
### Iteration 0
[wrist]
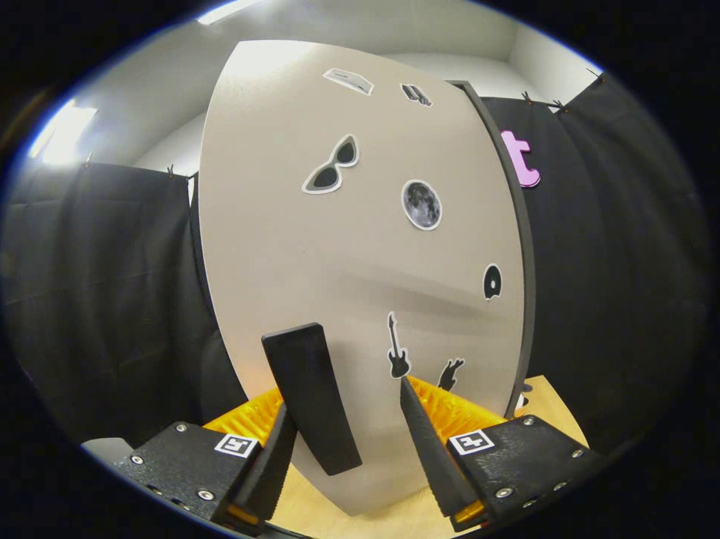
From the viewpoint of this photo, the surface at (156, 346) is 727 millimeters away.
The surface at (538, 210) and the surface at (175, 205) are 1605 millimeters apart.
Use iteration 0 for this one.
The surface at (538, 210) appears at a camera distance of 703 millimeters.

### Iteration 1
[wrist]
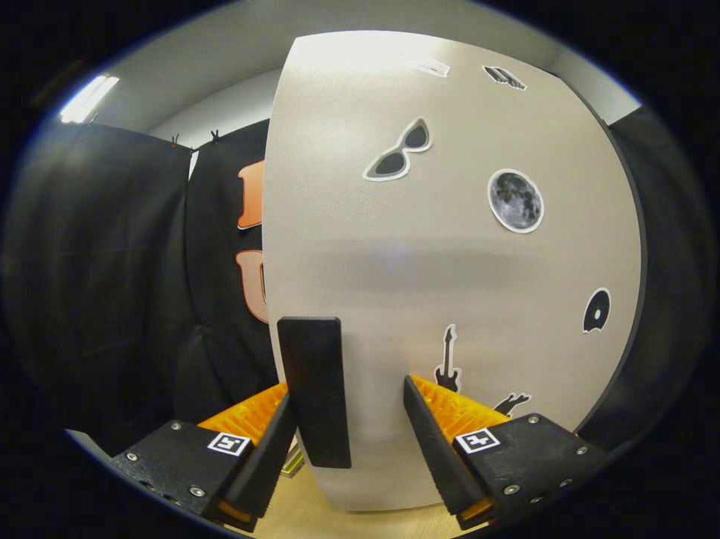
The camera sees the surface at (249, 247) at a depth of 889 millimeters.
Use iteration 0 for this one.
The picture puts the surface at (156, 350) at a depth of 720 millimeters.
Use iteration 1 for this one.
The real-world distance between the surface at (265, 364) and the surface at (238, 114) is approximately 1430 millimeters.
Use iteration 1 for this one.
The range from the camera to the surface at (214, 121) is 955 millimeters.
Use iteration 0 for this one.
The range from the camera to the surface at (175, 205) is 945 millimeters.
